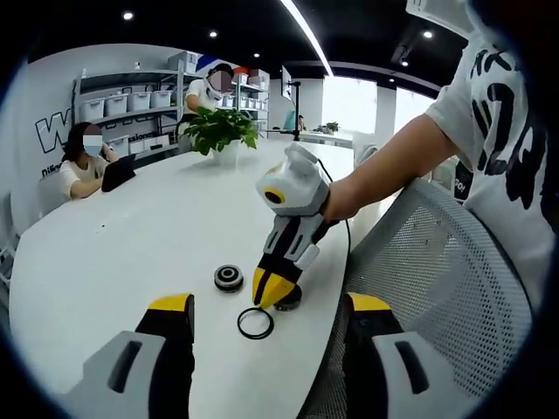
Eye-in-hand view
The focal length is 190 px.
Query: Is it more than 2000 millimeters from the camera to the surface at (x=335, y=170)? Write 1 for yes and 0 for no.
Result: 0
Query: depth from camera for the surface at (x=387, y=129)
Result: Around 425.3 centimeters
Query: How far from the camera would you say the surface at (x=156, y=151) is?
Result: Around 192.1 centimeters
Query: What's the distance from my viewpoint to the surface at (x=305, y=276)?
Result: Around 28.2 centimeters
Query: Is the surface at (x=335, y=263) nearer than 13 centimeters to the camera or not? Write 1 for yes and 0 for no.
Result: 0
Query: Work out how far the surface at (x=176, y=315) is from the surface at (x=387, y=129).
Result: Around 582.6 centimeters
